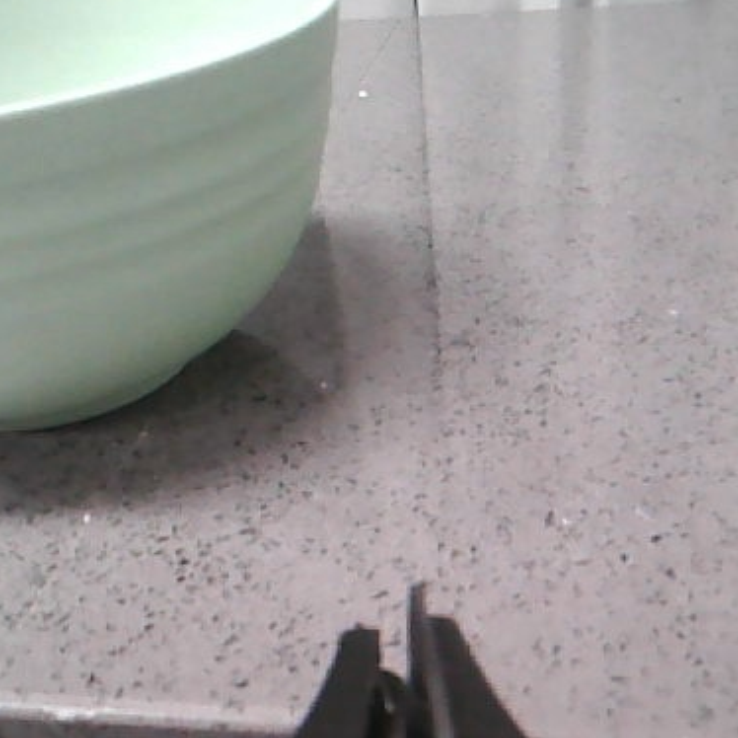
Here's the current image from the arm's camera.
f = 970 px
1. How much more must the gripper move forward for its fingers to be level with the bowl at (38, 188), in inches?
3.9 in
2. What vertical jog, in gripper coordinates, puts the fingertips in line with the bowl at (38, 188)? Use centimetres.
4.8 cm up
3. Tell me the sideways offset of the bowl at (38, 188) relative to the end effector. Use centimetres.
7.2 cm left
